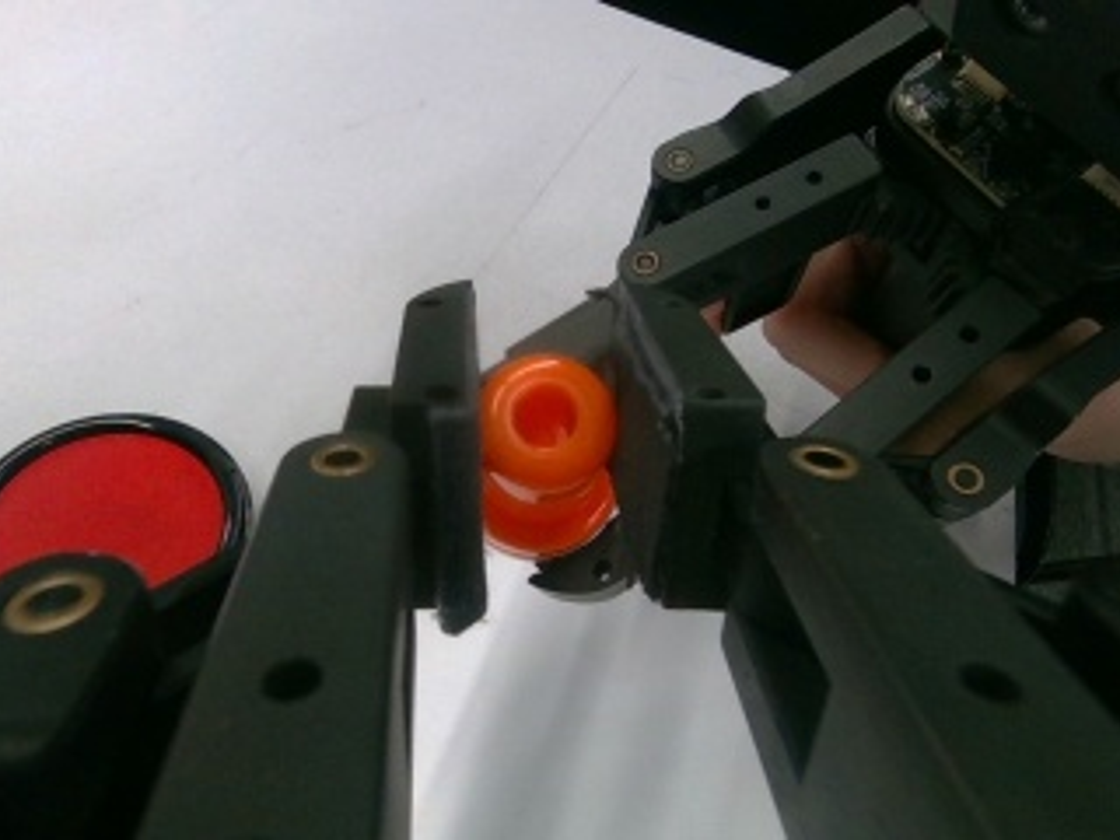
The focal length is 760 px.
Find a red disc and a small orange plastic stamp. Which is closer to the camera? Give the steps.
Red disc: at (117, 495), depth: about 18.7 cm
Small orange plastic stamp: at (544, 397), depth: about 10.4 cm
Comparison: 10.4 < 18.7
Closer: small orange plastic stamp
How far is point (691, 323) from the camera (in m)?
0.10
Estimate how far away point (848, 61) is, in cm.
13.9
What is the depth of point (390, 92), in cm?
34.5
